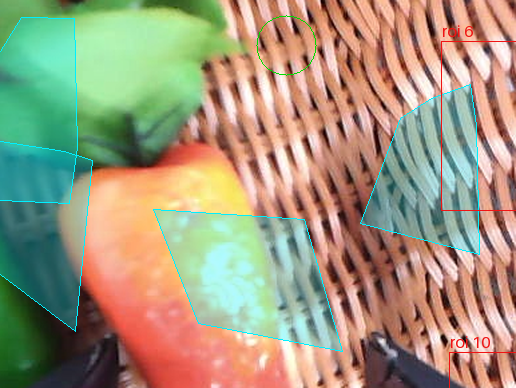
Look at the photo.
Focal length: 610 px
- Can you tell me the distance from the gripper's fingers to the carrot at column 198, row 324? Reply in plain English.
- From the end effector fingertips to the carrot at column 198, row 324 it is 0.025 meters.
